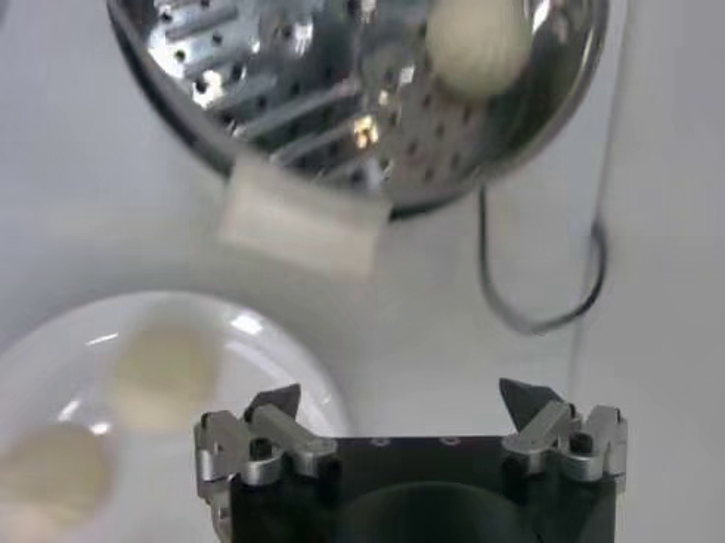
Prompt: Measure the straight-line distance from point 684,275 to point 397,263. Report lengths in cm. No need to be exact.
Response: 36 cm

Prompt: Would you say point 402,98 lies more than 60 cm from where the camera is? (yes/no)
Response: No

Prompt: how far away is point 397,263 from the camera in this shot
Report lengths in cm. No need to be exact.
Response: 48 cm

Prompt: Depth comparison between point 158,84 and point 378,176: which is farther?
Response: Point 378,176

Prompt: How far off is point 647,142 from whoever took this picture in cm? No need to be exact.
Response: 57 cm

